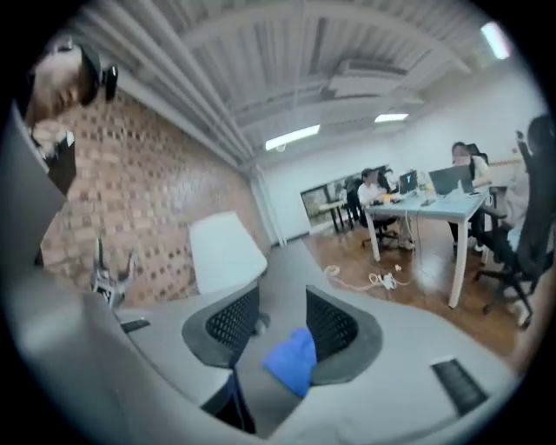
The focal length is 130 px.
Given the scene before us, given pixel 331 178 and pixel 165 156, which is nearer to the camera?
pixel 165 156

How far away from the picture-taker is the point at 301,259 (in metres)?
0.799

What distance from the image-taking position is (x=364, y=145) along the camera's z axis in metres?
3.605

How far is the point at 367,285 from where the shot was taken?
123.0cm

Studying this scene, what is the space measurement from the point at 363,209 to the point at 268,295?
1.527 metres

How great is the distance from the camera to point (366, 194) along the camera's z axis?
174.8cm

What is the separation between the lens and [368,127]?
115.81 inches

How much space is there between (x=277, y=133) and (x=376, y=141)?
139.50 inches

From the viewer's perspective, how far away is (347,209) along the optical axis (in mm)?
3234

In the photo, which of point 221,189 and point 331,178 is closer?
point 221,189

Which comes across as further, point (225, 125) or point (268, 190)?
point (268, 190)

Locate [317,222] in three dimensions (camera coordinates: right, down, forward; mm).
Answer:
(1315, 30, 4305)

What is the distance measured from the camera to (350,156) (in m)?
3.714

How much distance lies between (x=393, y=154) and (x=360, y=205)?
4032 mm

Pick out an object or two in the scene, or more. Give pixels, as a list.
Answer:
- cloth (291, 361)
- lamp (228, 253)

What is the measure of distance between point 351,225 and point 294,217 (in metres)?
1.723

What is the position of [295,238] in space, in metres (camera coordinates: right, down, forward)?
(0.561, 0.566, 4.198)

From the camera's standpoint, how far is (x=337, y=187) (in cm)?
401.0
